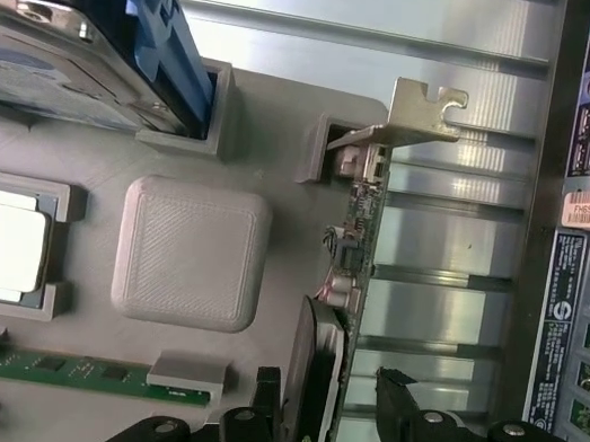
checking depth order, the point at (364,107) or the point at (72,68) nearer the camera? -> The point at (72,68).
checking depth order, the point at (33,228) or the point at (343,256) nearer the camera? -> The point at (343,256).
checking depth order, the point at (326,108) or the point at (52,42) nearer the camera? -> The point at (52,42).
Could you estimate how far the point at (186,382) is from the camera? [metres] -> Roughly 0.204m.
How far is the point at (33,228) located from the point at (343,256)? [metres] -> Roughly 0.144m.
